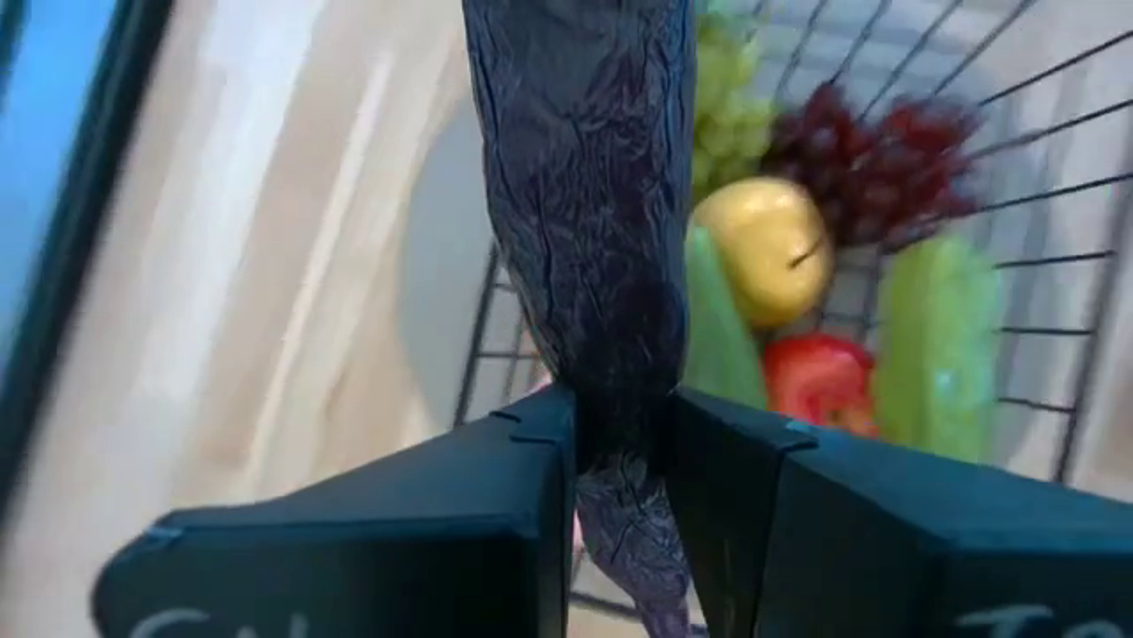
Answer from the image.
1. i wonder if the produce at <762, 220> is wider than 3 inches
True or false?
False
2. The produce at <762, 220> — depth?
10.5 inches
